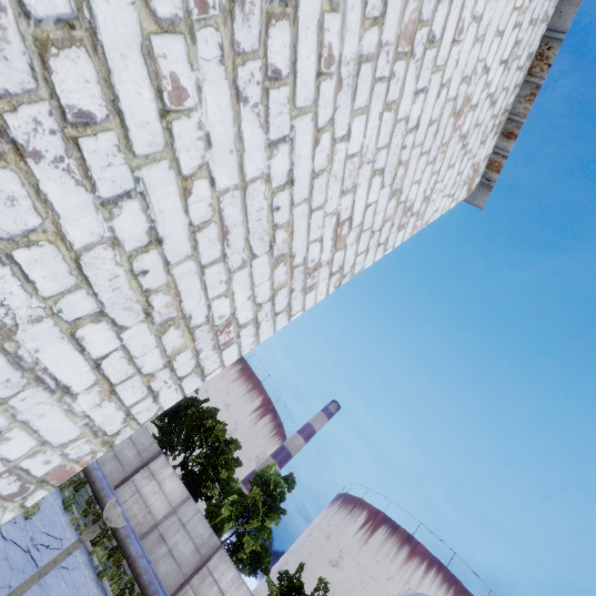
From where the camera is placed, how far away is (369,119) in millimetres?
3373

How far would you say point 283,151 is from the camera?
287 cm

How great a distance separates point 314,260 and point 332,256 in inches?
14.0

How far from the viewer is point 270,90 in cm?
245

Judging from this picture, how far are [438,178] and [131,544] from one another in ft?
58.2

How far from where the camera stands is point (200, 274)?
305cm

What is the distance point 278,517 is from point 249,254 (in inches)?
889

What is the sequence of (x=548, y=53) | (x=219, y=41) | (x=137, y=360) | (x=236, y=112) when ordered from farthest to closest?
(x=548, y=53) → (x=137, y=360) → (x=236, y=112) → (x=219, y=41)

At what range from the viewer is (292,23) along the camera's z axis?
2.26m

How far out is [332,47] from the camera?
8.47 feet

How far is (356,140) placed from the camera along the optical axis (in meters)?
3.44

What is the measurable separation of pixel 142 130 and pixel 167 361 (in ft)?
6.93

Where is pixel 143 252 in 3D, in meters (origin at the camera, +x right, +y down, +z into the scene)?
(-1.09, -0.33, 2.53)

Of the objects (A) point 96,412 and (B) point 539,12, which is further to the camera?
(B) point 539,12

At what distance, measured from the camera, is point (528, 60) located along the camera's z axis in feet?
16.9

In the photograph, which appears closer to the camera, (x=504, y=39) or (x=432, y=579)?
(x=504, y=39)

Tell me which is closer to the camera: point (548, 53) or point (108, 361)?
point (108, 361)

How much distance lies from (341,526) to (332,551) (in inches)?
209

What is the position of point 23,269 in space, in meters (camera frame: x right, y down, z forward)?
(-1.55, -0.17, 2.06)

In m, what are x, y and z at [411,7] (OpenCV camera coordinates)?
(0.97, -2.49, 2.88)

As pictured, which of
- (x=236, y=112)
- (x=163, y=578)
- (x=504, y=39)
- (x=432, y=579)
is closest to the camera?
(x=236, y=112)

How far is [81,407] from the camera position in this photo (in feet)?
9.91

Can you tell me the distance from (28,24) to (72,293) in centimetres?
146
